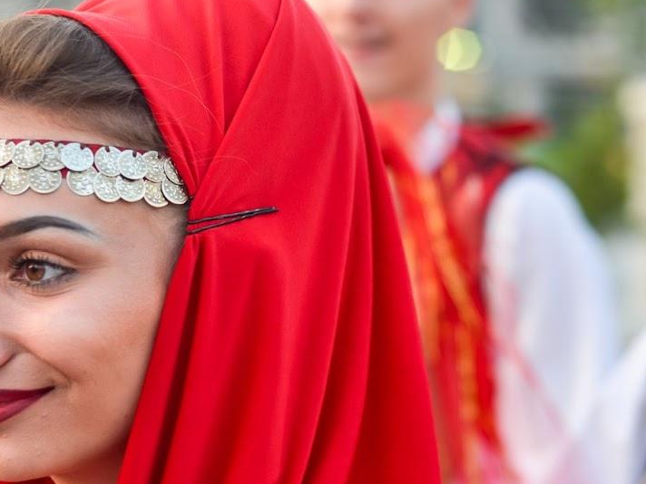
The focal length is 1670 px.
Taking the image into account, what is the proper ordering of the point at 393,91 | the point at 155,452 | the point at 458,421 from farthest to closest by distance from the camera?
the point at 393,91, the point at 458,421, the point at 155,452

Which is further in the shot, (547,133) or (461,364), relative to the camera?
(547,133)

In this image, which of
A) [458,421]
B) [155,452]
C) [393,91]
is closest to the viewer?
[155,452]

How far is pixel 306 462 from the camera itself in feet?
5.22

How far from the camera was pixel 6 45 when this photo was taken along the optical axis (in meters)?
1.66

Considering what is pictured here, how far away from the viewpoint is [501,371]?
11.2ft

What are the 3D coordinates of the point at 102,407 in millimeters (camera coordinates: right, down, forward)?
(-211, 158, 1595)

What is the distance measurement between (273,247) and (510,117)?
3.00 meters

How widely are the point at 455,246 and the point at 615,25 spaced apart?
670 inches

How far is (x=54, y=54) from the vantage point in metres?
1.63

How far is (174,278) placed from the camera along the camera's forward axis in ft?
5.23

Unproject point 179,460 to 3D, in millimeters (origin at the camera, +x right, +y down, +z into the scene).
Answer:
(-135, 206, 1564)

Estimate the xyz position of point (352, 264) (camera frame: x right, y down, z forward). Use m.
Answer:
(0.03, 0.02, 1.68)

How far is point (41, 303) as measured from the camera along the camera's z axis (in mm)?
1583

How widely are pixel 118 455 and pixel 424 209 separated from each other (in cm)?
190

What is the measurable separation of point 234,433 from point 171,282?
0.16 meters

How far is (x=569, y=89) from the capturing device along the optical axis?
100 feet

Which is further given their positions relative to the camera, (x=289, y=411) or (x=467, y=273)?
(x=467, y=273)

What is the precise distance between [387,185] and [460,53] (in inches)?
153

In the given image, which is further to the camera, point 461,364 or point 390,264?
point 461,364

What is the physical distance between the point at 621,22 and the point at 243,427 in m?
18.1

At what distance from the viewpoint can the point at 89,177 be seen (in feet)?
5.20

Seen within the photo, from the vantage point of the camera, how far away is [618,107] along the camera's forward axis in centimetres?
1625
